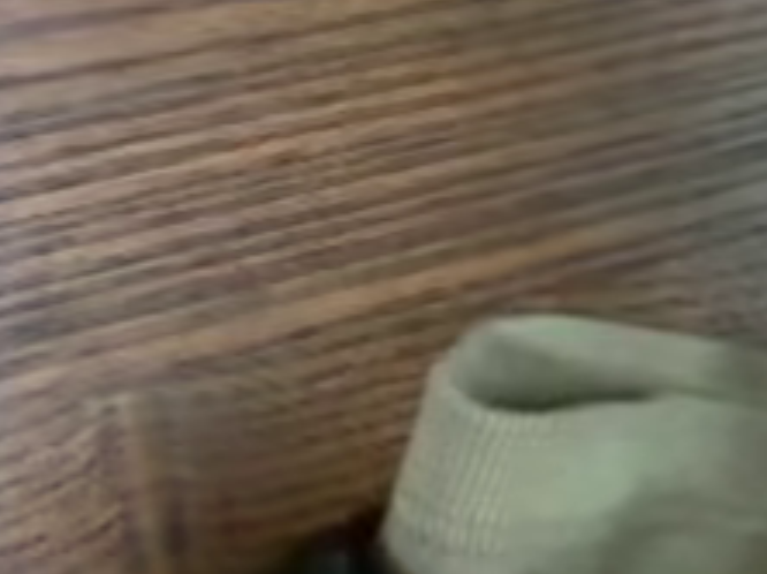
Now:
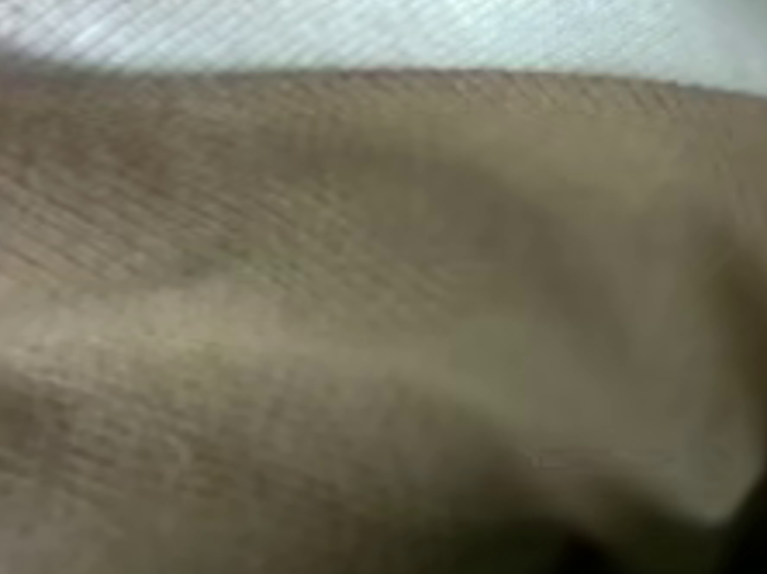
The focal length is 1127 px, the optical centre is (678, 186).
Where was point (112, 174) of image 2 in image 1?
out of view
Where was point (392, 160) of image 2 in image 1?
out of view
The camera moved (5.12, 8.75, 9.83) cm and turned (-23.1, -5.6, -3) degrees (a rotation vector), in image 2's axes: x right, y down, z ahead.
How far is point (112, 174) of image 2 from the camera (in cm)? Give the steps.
Match in image 1: out of view, so can't triangulate
Depth ≈ 6.7 cm
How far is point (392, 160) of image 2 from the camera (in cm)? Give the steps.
Match in image 1: out of view, so can't triangulate
Depth ≈ 7.3 cm
